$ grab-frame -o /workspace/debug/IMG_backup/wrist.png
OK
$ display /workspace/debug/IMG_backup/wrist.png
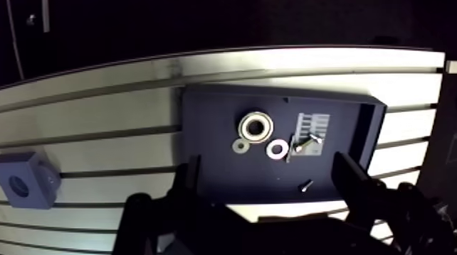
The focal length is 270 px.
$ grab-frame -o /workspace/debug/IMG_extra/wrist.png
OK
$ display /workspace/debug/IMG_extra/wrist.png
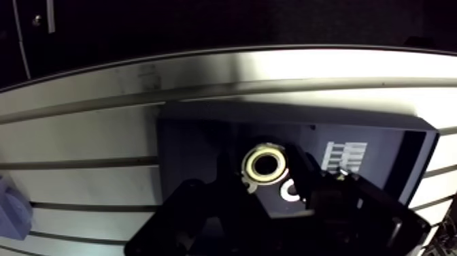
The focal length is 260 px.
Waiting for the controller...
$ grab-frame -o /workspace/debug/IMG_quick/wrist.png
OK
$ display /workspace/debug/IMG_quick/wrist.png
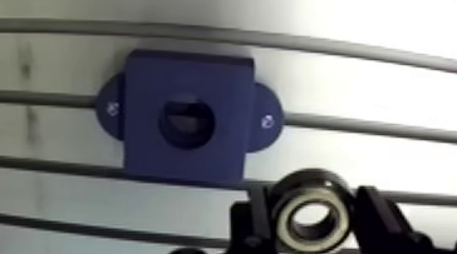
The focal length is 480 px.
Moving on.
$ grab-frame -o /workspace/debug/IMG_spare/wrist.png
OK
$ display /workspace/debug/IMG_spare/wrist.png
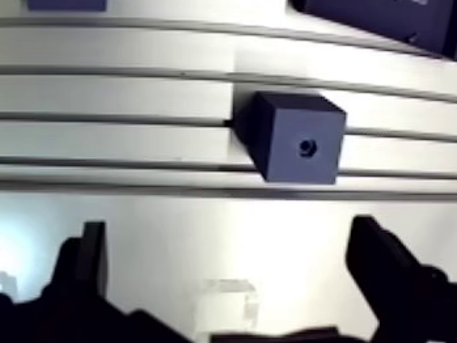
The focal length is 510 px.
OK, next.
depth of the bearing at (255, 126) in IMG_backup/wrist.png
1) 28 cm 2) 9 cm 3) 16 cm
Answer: 1
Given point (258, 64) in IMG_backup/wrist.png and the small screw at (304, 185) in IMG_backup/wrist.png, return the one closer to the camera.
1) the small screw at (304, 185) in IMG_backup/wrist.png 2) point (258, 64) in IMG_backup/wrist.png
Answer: 2
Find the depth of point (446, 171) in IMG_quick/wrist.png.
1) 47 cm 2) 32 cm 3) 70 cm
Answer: 2
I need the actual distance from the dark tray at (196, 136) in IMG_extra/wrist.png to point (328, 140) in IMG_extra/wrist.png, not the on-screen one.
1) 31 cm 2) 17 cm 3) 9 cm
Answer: 3
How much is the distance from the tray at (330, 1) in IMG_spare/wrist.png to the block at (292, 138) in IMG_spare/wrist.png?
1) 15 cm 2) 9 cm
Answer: 1
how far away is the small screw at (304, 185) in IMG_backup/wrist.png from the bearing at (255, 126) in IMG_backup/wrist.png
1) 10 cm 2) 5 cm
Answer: 1
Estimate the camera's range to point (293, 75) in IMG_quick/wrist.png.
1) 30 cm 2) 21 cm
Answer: 1
